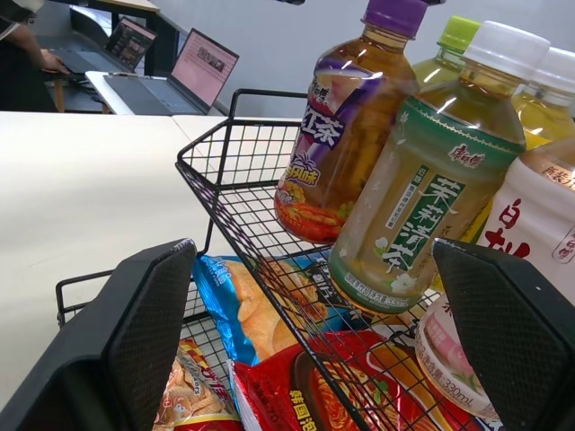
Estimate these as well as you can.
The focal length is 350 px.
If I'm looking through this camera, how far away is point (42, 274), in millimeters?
330 mm.
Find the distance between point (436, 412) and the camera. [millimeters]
218 mm.
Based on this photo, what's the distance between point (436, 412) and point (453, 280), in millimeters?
170 mm.
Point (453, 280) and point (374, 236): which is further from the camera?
Point (374, 236).
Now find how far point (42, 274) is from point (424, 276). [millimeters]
342 mm.
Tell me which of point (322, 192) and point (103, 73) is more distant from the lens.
Point (103, 73).
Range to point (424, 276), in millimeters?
184 mm.
